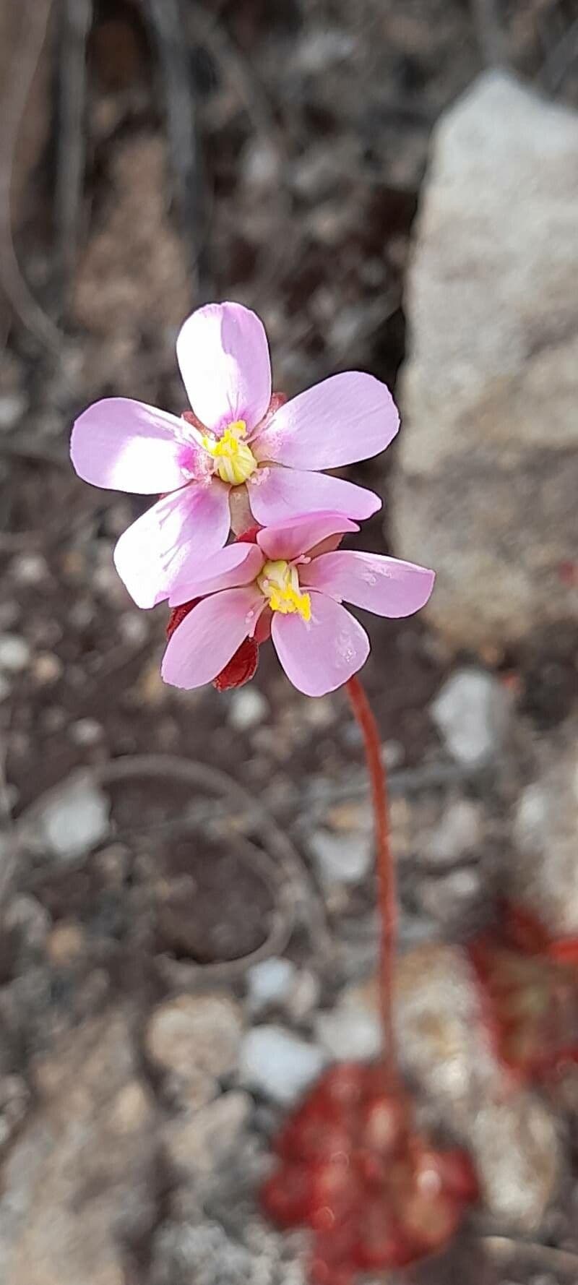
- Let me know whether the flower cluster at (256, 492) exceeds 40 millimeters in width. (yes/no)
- no
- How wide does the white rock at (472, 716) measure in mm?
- roughly 10 millimeters
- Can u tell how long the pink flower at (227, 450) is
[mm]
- roughly 21 millimeters
